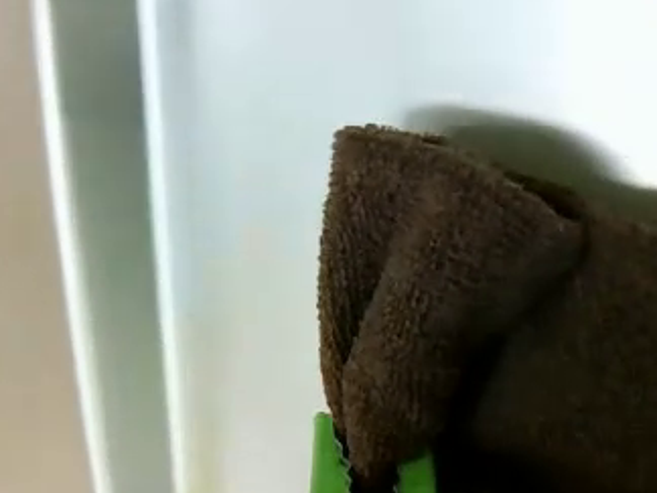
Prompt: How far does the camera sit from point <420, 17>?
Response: 14cm

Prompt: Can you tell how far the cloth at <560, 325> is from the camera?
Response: 12cm

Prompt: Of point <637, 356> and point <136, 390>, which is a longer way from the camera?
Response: Point <136, 390>

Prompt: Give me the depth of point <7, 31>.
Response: 25cm

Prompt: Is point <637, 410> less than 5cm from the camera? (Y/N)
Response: N

